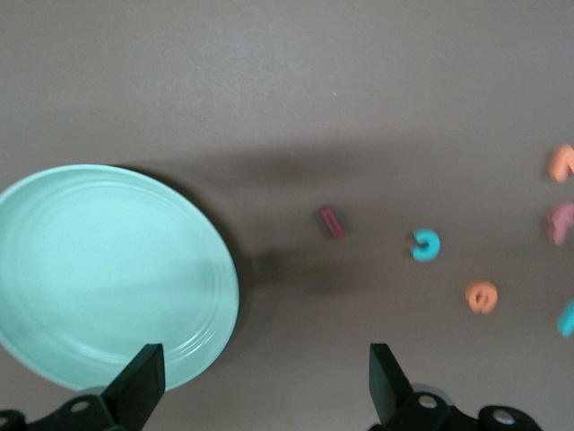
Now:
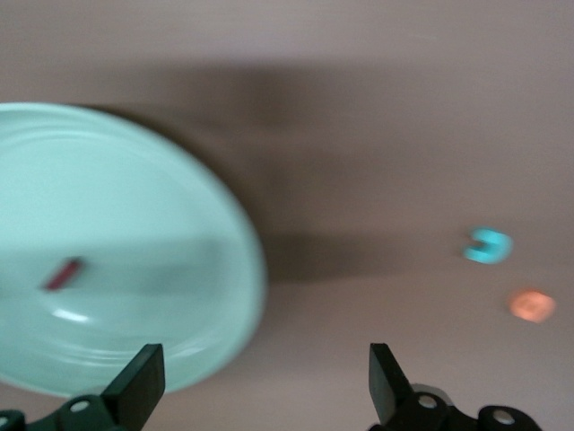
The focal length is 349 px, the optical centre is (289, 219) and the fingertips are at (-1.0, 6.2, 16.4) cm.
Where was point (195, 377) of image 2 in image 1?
[192, 375]
